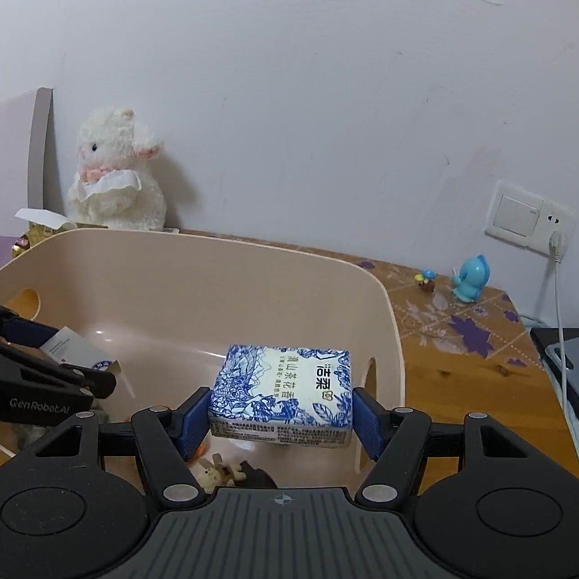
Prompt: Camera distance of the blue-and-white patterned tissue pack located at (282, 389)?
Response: 13.4 centimeters.

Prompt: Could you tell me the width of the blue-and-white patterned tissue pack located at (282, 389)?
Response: 5.6 centimeters.

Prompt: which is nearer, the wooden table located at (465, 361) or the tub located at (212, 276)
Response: The tub.

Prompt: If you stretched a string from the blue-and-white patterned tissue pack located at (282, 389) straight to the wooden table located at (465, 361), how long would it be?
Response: 29.8 centimeters.

